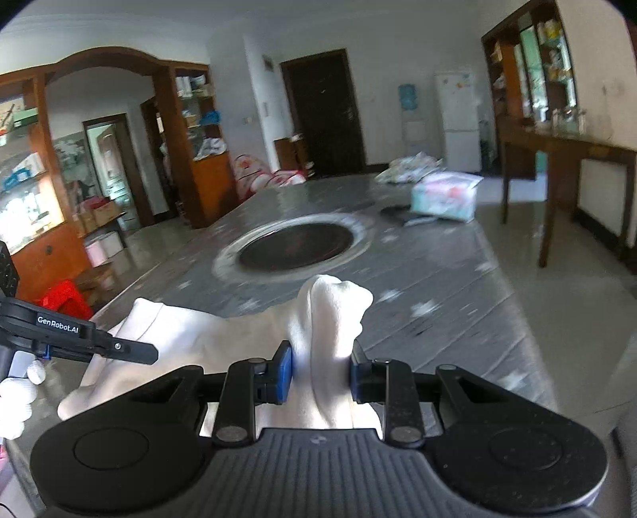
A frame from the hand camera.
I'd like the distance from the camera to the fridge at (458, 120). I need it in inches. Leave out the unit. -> 125
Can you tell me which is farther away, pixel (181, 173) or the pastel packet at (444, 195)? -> pixel (181, 173)
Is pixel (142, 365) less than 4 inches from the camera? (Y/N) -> N
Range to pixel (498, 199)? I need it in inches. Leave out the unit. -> 99
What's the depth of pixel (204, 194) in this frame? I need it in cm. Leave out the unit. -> 334
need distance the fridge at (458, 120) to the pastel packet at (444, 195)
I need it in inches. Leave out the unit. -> 143
